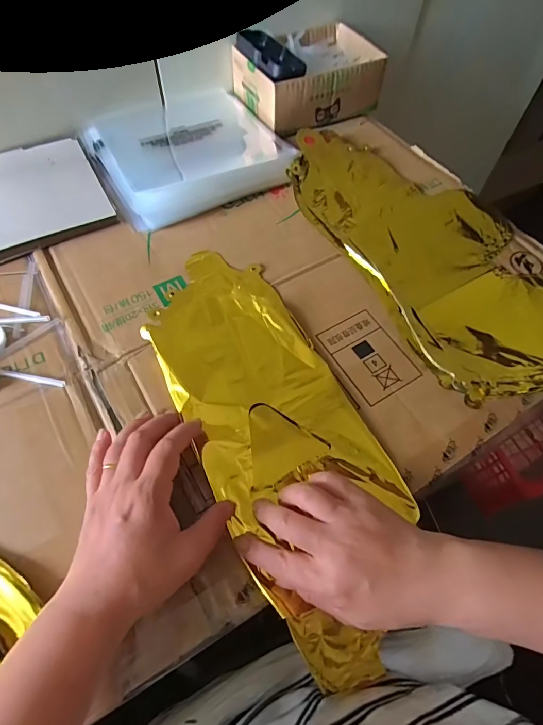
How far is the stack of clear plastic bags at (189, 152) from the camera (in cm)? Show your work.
Edges: (117, 208), (290, 144)
Actual span ≈ 24.2 cm
Apparent span = √((290 - 117)² + (208 - 144)²) = 184 px
Focal length ≈ 400 px
Depth = focal length · actual span / apparent span = 400 · 24.2 / 184 = 52.6 cm
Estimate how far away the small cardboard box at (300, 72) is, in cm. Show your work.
Edges: (232, 79), (383, 79)
Actual span ≈ 21.9 cm
Apparent span = 383 - 232 = 151 px
Depth = focal length · actual span / apparent span = 400 · 21.9 / 151 = 58.0 cm
